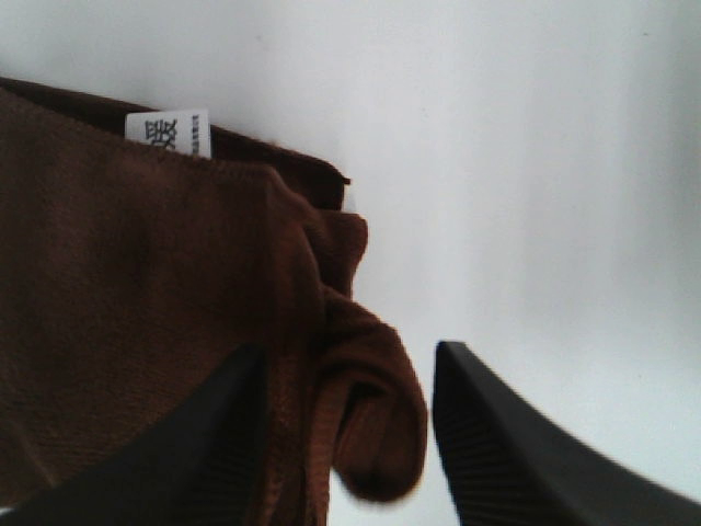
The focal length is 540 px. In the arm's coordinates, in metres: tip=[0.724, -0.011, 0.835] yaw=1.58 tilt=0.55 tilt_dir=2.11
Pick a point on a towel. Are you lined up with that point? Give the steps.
Towel: pixel (151, 260)
Spot straight below the gripper: (261, 323)
Error right in the image: about -0.029 m
Error up in the image: about 0.019 m
Image right, in the arm's axes = (cos(yaw), sin(yaw)) = (cos(1.58), sin(1.58)) = (-0.009, 1.000)
Image up, in the arm's axes = (-sin(yaw), cos(yaw)) = (-1.000, -0.009)
Move = error right * image right + error up * image up = -0.029 * (-0.009, 1.000) + 0.019 * (-1.000, -0.009) = (-0.019, -0.029) m
New position = tip + move = (0.724, -0.011) + (-0.019, -0.029) = (0.705, -0.040) m
Distance to move = sqrt((-0.019)^2 + (-0.029)^2) = 0.035 m
Lined up (within 0.02 m)? 0.035 >= 0.02, so no
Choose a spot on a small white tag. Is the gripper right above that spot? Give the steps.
Small white tag: pixel (181, 130)
Spot straight below the gripper: (261, 323)
Error right in the image: about -0.015 m
Error up in the image: about 0.061 m
Image right, in the arm's axes = (cos(yaw), sin(yaw)) = (cos(1.58), sin(1.58)) = (-0.009, 1.000)
Image up, in the arm's axes = (-sin(yaw), cos(yaw)) = (-1.000, -0.009)
Move = error right * image right + error up * image up = -0.015 * (-0.009, 1.000) + 0.061 * (-1.000, -0.009) = (-0.061, -0.016) m
New position = tip + move = (0.724, -0.011) + (-0.061, -0.016) = (0.663, -0.027) m
Distance to move = sqrt((-0.061)^2 + (-0.016)^2) = 0.063 m
Lined up (within 0.02 m)? 0.063 >= 0.02, so no
